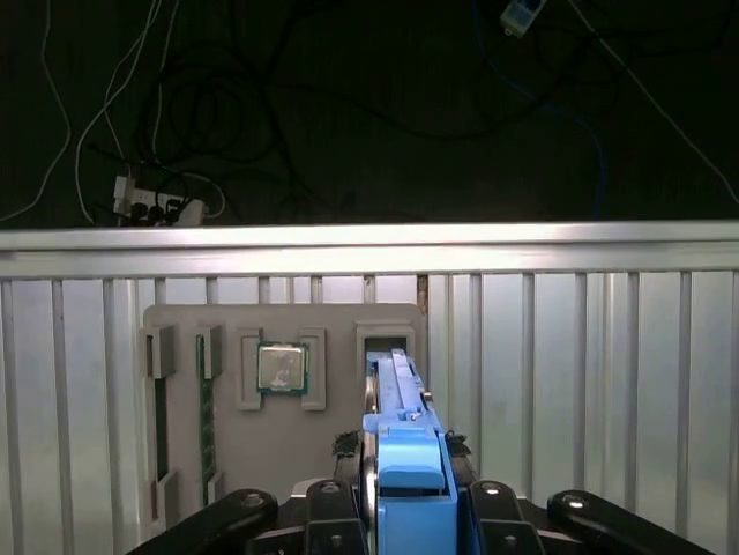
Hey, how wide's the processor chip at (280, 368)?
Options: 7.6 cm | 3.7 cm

3.7 cm

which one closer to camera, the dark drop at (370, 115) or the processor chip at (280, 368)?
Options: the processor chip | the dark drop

the processor chip

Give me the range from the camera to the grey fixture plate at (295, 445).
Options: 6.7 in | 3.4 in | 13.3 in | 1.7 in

13.3 in

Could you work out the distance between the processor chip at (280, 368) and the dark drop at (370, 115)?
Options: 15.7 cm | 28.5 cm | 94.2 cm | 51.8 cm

94.2 cm

